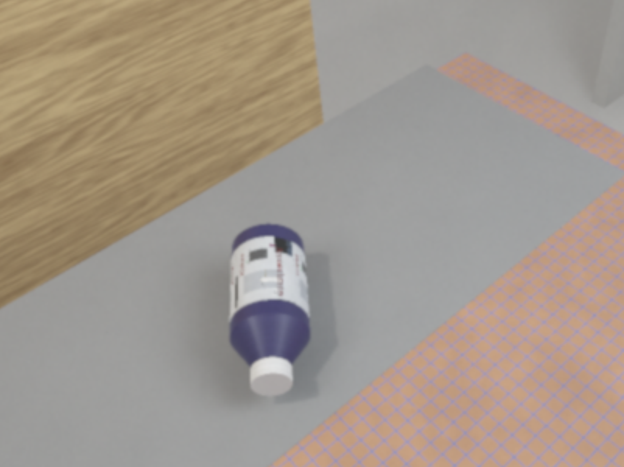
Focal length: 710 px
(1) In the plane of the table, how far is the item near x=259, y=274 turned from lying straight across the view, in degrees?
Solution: Roughly 86°
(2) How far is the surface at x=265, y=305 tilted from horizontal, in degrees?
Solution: Roughly 2°
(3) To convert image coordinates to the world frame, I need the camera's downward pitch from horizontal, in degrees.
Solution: Roughly 46°
